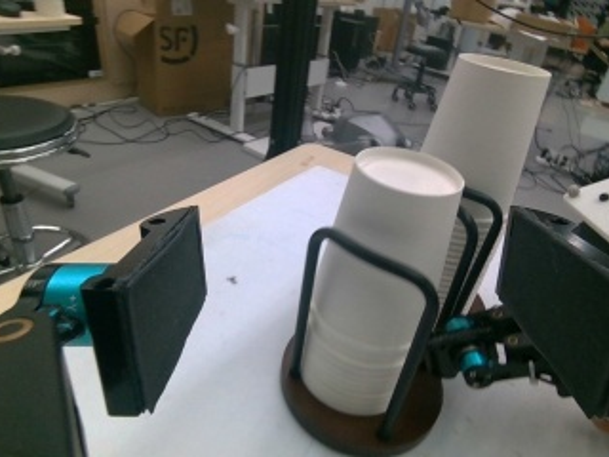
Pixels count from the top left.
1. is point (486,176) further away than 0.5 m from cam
No
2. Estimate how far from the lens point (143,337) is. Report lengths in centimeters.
7.2
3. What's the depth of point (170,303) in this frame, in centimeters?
8.3
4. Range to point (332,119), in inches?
101.7
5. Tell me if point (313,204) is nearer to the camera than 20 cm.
No
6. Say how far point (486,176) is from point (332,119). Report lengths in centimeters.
242.9
